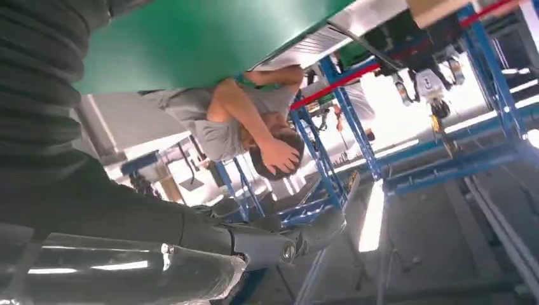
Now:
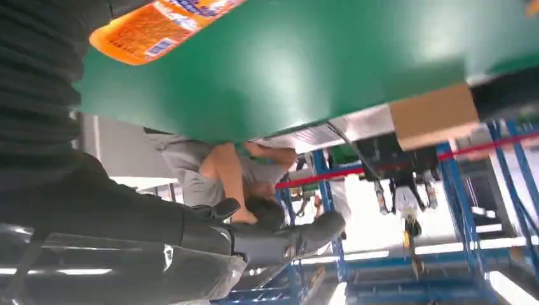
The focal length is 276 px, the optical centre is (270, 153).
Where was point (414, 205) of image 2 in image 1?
[438, 86]
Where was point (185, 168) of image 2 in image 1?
[193, 119]
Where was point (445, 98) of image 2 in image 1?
out of view
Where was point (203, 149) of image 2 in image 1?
[203, 94]
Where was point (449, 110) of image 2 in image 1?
out of view
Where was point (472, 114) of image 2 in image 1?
out of view
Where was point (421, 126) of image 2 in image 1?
out of view
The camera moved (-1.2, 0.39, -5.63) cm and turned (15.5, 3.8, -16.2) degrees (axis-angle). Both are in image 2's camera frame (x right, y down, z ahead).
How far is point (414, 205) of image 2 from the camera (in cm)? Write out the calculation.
In image 1: (438, 86)
Lens distortion: small
With the camera's turn undone = (438, 86) rotated by (-15.5, -3.8, 16.2) degrees = (414, 207)
Disparity in y = 207 - 205 = 2 px, too small to triangulate
Depth ~ 363.2 cm
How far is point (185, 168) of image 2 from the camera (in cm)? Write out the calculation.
In image 1: (193, 119)
Lens distortion: small
With the camera's turn undone = (193, 119) rotated by (-15.5, -3.8, 16.2) degrees = (176, 170)
Disparity in x = 176 - 185 = -9 px, too small to triangulate
Depth ~ 101.3 cm
